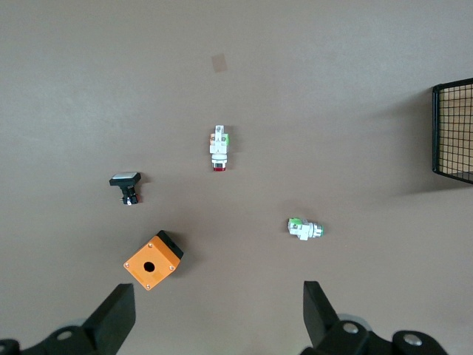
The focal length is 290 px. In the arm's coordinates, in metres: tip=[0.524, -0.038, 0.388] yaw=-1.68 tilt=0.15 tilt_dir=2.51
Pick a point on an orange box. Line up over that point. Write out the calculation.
Orange box: at (157, 260)
Where the gripper would land: (249, 167)
Offset right in the picture ≈ -0.173 m
Offset up in the picture ≈ -0.165 m
Picture right, in the arm's axes = (cos(yaw), sin(yaw)) = (cos(-1.68), sin(-1.68)) = (-0.109, -0.994)
Picture up, in the arm's axes = (-sin(yaw), cos(yaw)) = (0.994, -0.109)
Move = offset right · picture right + offset up · picture up = -0.173 · (-0.109, -0.994) + (-0.165) · (0.994, -0.109) = (-0.145, 0.190) m
New position = tip + move = (0.524, -0.038) + (-0.145, 0.190) = (0.379, 0.152) m
Length of the move = √((-0.145)² + 0.190²) = 0.239 m
Already lined up (within 0.02 m)? 0.239 ≥ 0.02, so no
